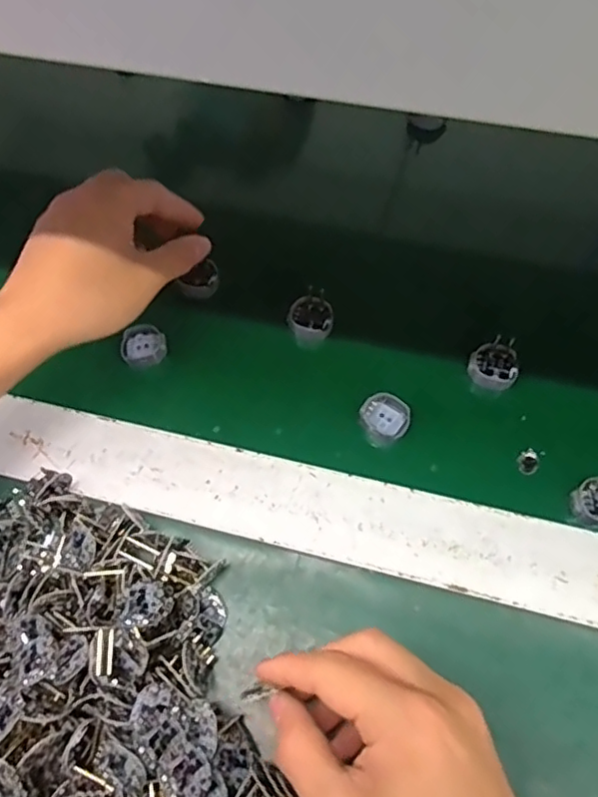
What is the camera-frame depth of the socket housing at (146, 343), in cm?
41.4
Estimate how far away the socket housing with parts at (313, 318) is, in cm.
41.2
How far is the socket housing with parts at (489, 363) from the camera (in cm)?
38.8
